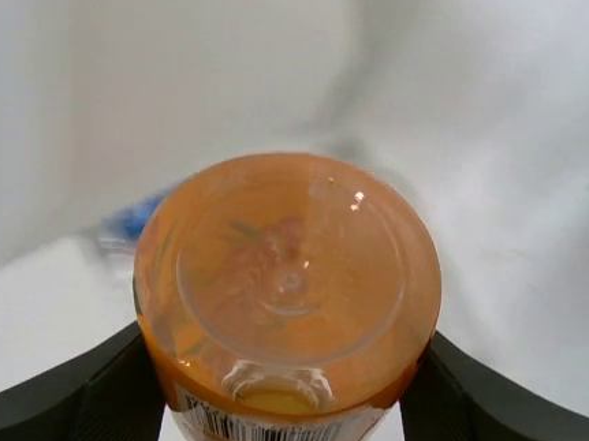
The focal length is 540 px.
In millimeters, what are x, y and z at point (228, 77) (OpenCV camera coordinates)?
(-56, -122, 469)

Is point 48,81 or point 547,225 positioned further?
point 48,81

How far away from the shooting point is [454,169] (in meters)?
0.393

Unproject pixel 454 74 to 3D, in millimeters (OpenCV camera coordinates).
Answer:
(112, -102, 377)

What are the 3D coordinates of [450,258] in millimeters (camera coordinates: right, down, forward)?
(121, 30, 411)

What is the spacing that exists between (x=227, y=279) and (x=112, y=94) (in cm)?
48.7

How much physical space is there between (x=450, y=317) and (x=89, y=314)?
0.443 m

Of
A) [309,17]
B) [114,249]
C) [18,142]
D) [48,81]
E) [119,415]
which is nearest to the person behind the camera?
[119,415]

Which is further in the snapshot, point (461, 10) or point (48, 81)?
point (48, 81)

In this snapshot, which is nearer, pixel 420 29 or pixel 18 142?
pixel 420 29

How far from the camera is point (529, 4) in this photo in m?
0.344

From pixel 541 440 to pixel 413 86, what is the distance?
0.361 metres

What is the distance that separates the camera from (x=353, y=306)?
0.102m

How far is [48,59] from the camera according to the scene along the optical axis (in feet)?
1.876

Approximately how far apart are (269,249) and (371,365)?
0.101 ft

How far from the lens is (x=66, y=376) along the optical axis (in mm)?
93

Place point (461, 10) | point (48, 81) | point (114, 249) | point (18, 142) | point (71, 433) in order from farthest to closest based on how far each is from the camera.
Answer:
point (18, 142), point (48, 81), point (114, 249), point (461, 10), point (71, 433)

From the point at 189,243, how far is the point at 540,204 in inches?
12.80

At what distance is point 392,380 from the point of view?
9.8 centimetres

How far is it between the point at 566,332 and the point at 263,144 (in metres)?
0.285

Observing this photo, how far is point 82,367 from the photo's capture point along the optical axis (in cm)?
9.7

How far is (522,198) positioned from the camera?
374mm

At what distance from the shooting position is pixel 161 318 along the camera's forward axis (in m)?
0.101
